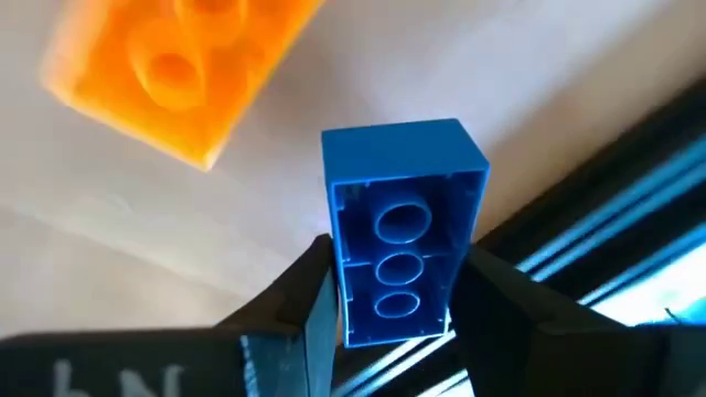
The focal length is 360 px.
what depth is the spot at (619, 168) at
13.2 cm
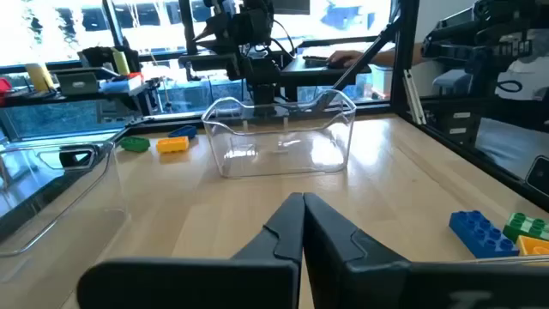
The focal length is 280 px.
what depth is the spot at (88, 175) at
54.0 cm
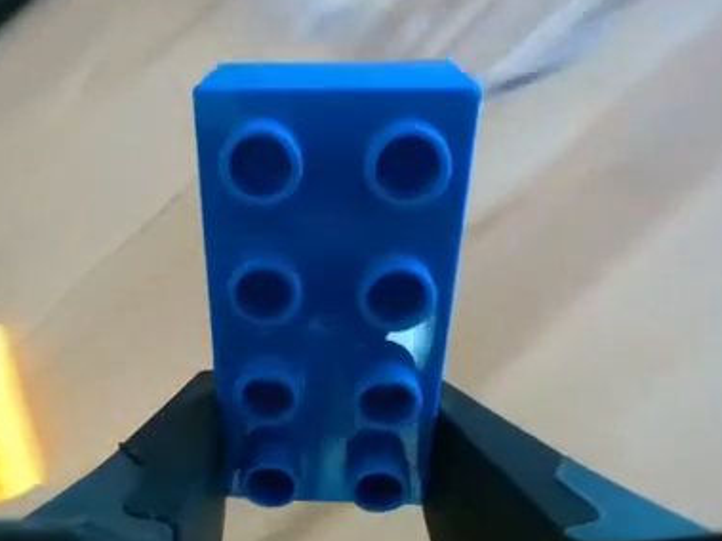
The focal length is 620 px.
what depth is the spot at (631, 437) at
26.9 cm
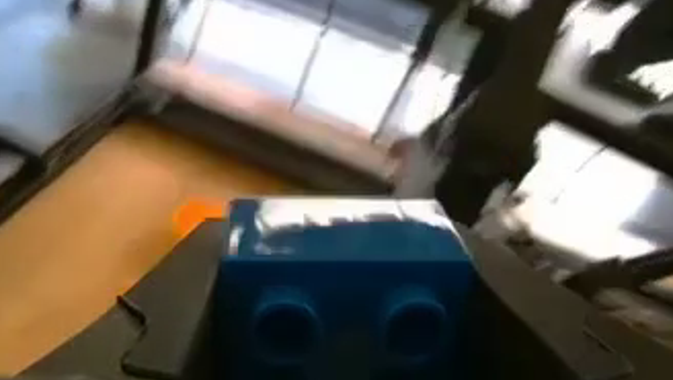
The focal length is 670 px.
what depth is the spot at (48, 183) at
58.6 cm
